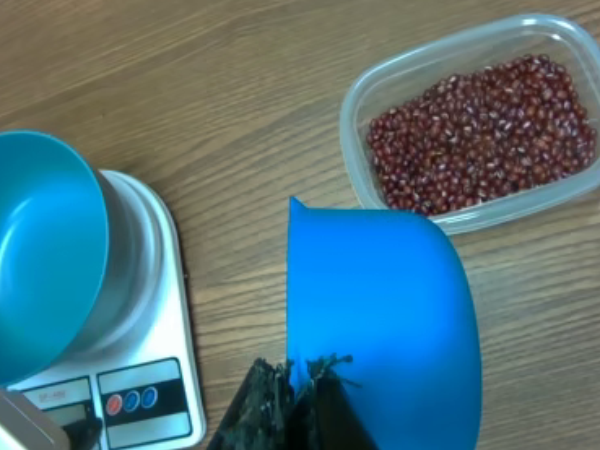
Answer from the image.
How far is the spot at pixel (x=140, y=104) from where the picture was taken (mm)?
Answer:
460mm
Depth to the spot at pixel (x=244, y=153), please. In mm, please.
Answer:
424mm
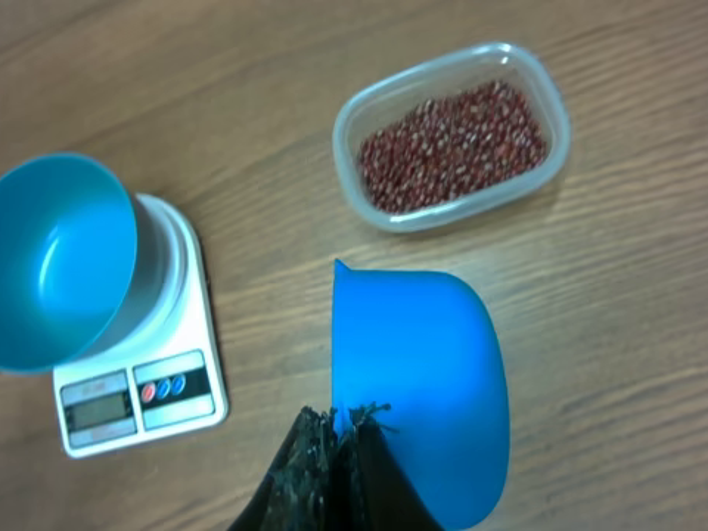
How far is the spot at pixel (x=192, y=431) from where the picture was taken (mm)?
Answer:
405mm
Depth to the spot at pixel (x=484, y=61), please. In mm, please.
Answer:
352mm
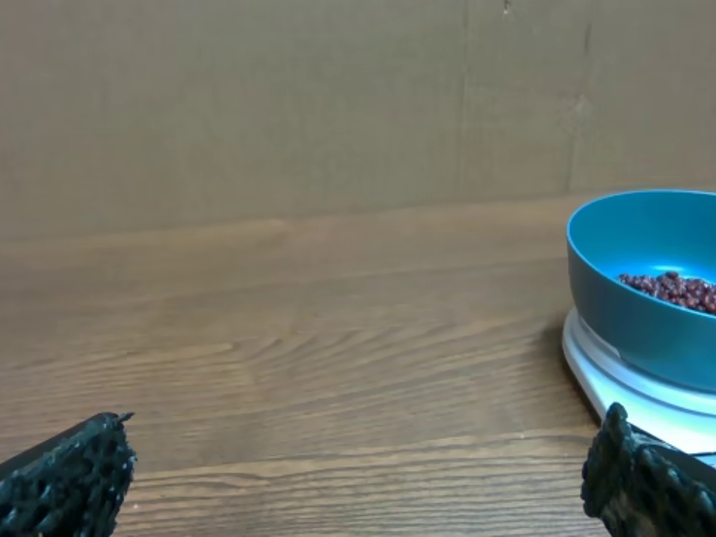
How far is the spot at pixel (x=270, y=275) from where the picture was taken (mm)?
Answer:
487mm
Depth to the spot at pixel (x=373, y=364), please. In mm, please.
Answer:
361mm
